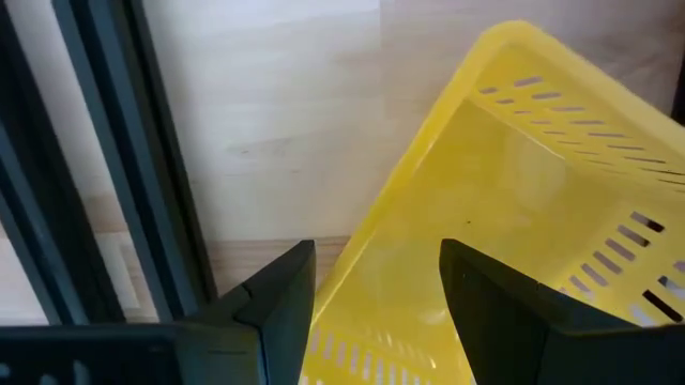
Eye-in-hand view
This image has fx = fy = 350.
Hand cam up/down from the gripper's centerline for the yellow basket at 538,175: up
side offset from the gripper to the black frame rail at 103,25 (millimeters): left by 93
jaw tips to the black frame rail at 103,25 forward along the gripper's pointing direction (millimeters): 33
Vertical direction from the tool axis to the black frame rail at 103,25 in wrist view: up
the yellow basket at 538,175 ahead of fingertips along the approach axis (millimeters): 42
